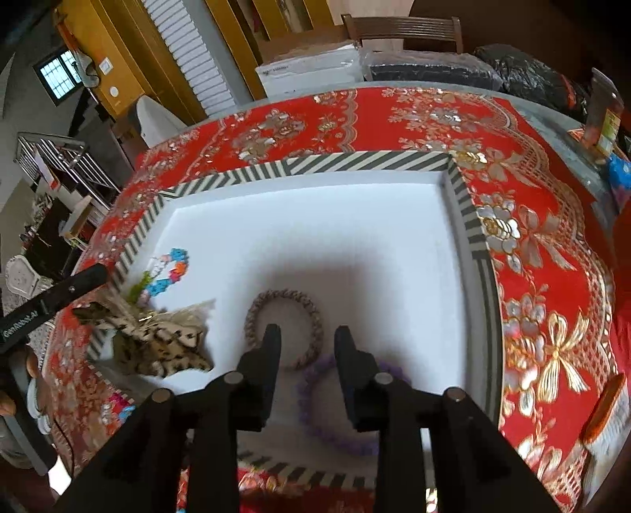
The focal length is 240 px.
- more remote of the surface at x=397, y=395 and the surface at x=146, y=254: The surface at x=146, y=254.
- nearer item, the surface at x=273, y=159 vs the surface at x=420, y=207: The surface at x=420, y=207.
- depth offset the surface at x=322, y=170 relative to the surface at x=461, y=285: 6.6 centimeters.
- the surface at x=144, y=290 to the surface at x=420, y=207 dist: 28.5 centimeters.
- depth of the surface at x=144, y=290: 22.1 centimeters.
